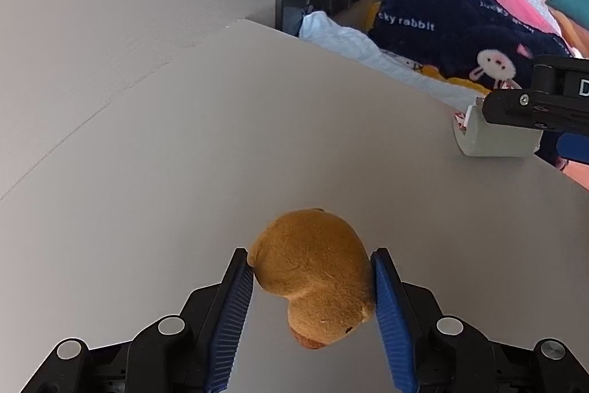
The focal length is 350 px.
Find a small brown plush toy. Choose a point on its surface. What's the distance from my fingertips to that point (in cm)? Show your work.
Where the fingertips would meet: pixel (312, 272), depth ≈ 13.1 cm
Small brown plush toy: pixel (310, 259), depth ≈ 10.2 cm
Forward = object depth - fingertip depth = 10.2 - 13.1 = -2.9 cm
Right of the fingertips ≈ -0.1 cm
Down from the fingertips ≈ -1.2 cm
Total distance = sqrt(forward^2 + right^2 + down^2) = sqrt((-2.9)^2 + (-0.1)^2 + (-1.2)^2) = 3.1 cm
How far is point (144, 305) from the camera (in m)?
0.13
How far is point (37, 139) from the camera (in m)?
0.17
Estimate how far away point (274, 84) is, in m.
0.23
